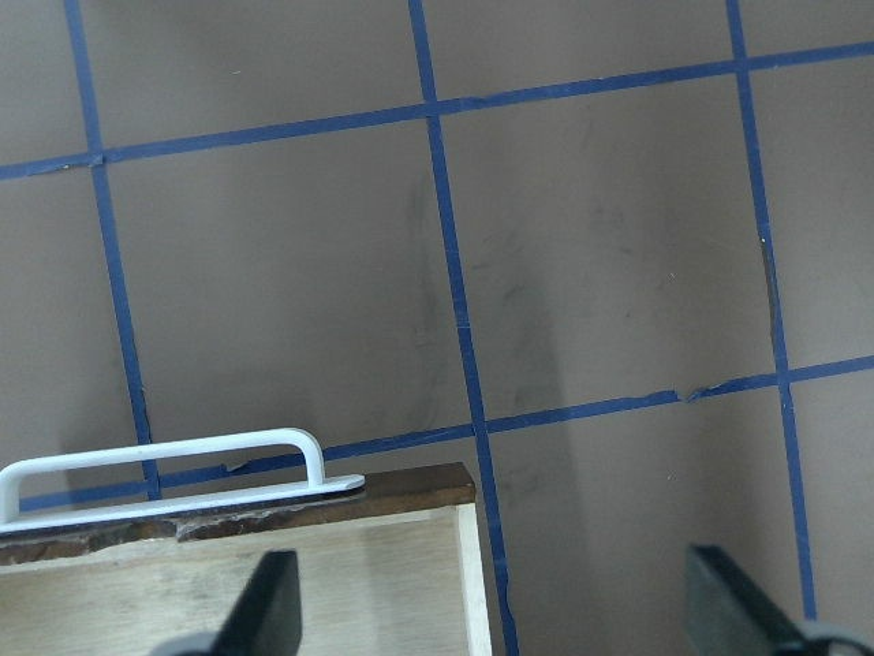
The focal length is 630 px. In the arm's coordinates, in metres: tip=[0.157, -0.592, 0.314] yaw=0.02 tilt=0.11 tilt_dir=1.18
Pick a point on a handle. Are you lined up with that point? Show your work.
Handle: at (298, 438)
Where the gripper would land: (438, 411)
Gap right in the picture ≈ -0.078 m
Gap up in the picture ≈ 0.006 m, after correcting for the viewing angle (in raw pixels, the point is below the landing spot)
Picture right, in the arm's axes = (cos(yaw), sin(yaw)) = (cos(0.02), sin(0.02)) = (1.000, 0.020)
Picture up, in the arm's axes = (-sin(yaw), cos(yaw)) = (-0.020, 1.000)
Move = gap right × picture right + gap up × picture up = -0.078 × (1.000, 0.020) + 0.006 × (-0.020, 1.000) = (-0.078, 0.004) m
New position = tip + move = (0.157, -0.592) + (-0.078, 0.004) = (0.079, -0.588) m
Distance to move = √((-0.078)² + 0.004²) = 0.078 m
Lined up (within 0.02 m)? 0.078 ≥ 0.02, so no
